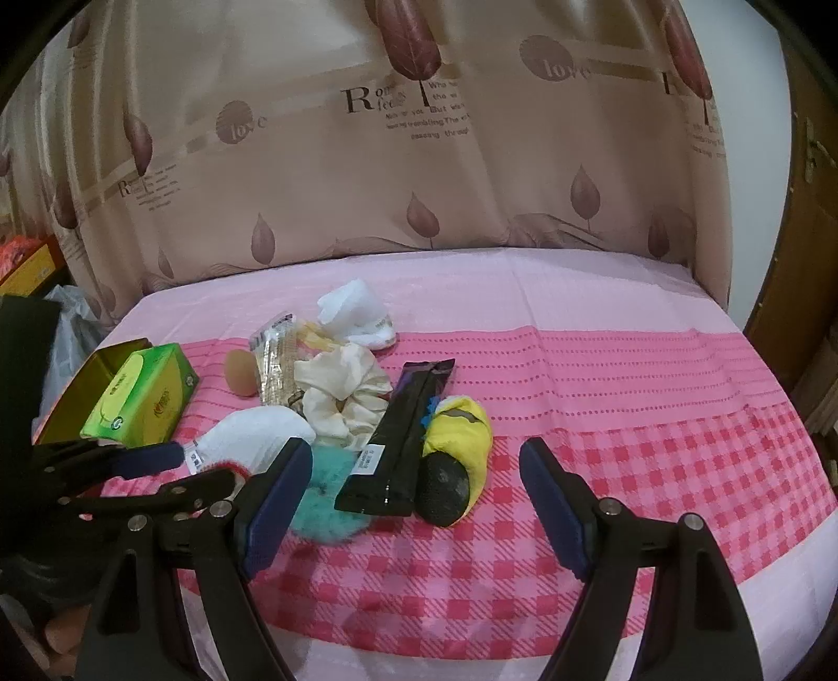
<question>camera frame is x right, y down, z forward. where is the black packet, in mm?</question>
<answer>(-22, 75, 174)</answer>
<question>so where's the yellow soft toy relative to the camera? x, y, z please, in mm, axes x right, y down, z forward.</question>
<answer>(25, 52, 196)</answer>
